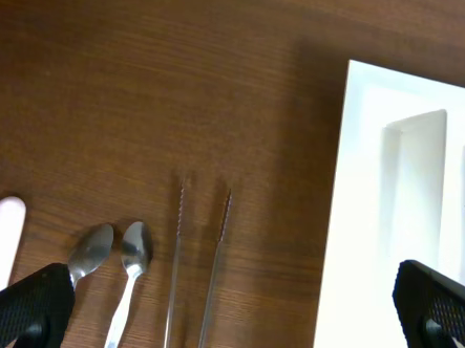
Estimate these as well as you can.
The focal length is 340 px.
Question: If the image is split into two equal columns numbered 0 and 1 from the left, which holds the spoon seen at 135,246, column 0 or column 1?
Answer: column 0

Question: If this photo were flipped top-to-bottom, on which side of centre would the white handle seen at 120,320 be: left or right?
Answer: left

